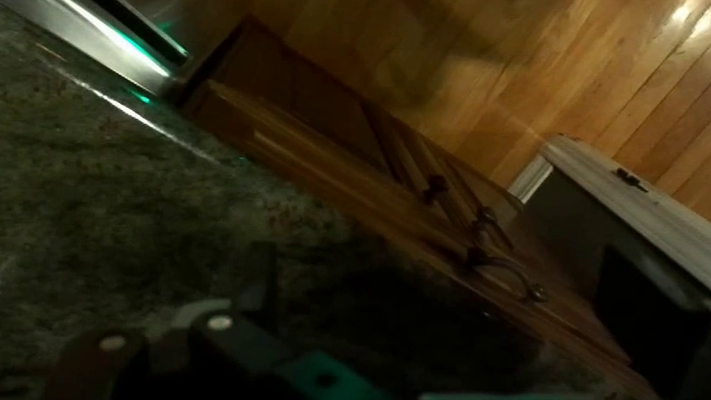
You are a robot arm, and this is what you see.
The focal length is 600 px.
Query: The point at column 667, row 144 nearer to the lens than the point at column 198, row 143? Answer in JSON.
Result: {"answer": false}
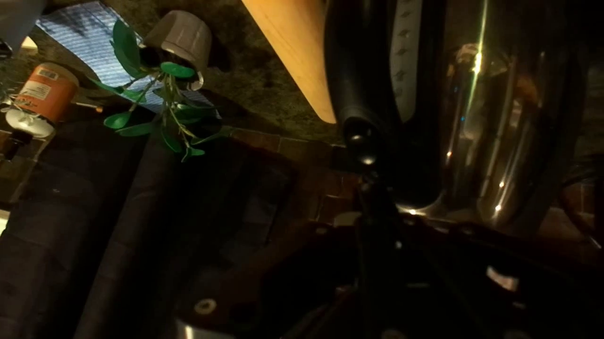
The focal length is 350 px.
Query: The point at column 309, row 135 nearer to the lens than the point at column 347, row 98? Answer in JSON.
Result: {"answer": false}
